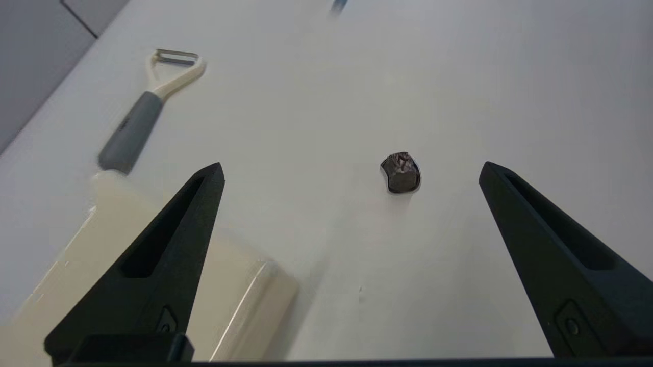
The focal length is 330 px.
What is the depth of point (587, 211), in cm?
24.9
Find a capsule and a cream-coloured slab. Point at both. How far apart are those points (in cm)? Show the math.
Capsule: at (401, 173), depth ≈ 25.0 cm
Cream-coloured slab: at (228, 292), depth ≈ 16.4 cm
Difference in the image plane ≈ 12.3 cm
Depth difference = 25.0 − 16.4 = 8.6 cm
Total distance = √(difference in the image plane² + depth difference²) = √(12.3² + 8.6²) = 15.0 cm
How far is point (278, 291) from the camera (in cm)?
21.6
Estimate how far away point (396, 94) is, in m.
0.306
